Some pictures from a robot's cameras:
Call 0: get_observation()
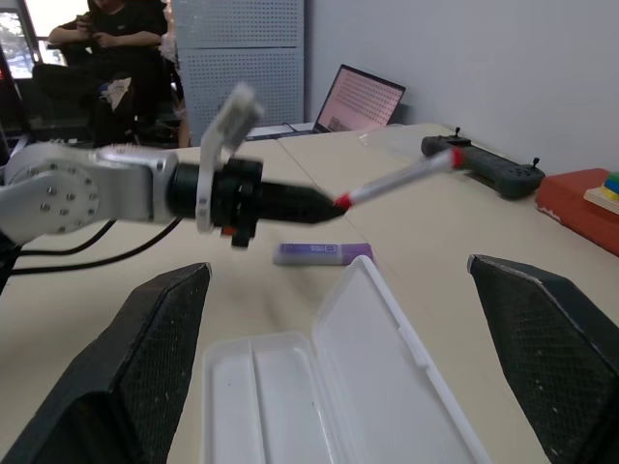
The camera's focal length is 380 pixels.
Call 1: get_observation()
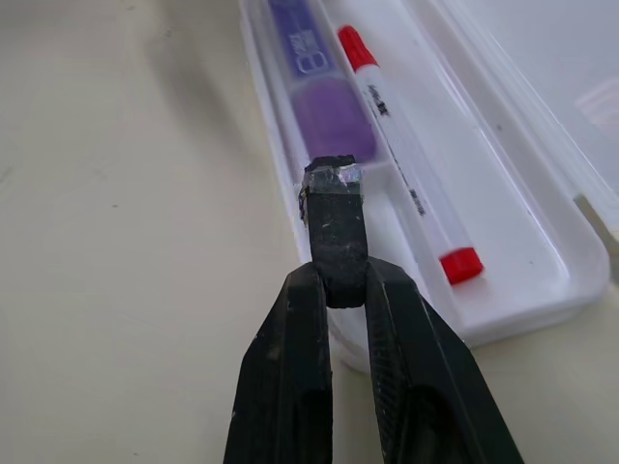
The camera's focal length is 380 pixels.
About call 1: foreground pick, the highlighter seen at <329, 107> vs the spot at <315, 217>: The spot at <315, 217>
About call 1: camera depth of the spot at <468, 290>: 12.1 cm
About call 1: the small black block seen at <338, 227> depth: 9.8 cm
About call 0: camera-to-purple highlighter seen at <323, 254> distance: 42.4 cm
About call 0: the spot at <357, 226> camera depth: 50.1 cm
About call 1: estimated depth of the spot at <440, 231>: 13.0 cm
